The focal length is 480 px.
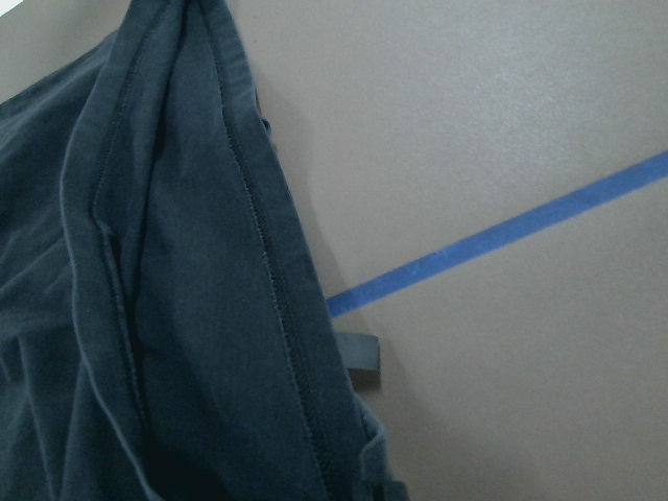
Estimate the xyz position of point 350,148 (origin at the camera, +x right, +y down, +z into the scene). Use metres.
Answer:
(0.008, -0.051, 0.248)

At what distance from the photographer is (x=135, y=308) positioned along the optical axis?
0.25 m

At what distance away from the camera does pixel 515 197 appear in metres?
0.21

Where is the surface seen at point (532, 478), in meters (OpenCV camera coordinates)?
(0.069, 0.080, 0.167)

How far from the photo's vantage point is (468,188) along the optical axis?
21.6 cm

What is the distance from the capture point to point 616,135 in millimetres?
201

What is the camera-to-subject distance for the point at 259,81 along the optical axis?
0.950 feet

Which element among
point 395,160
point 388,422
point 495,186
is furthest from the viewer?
point 395,160

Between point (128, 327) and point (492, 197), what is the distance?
18.4 centimetres

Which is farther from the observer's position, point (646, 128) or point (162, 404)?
point (162, 404)

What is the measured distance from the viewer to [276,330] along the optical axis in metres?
0.21

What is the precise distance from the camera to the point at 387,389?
0.19 m

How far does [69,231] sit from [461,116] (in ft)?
0.71

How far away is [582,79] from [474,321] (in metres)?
0.12

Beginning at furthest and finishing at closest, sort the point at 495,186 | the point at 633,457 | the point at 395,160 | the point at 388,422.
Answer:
the point at 395,160
the point at 495,186
the point at 388,422
the point at 633,457

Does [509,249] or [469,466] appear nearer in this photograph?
[469,466]

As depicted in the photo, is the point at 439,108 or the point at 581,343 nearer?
the point at 581,343

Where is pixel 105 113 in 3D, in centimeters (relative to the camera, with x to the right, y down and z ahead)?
(-13.7, -8.1, 28.8)

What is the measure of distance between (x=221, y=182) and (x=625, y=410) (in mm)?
204

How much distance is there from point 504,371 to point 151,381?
0.16m

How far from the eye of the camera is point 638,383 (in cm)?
16.7

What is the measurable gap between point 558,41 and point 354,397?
0.19 m

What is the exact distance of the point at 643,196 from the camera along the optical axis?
188 mm
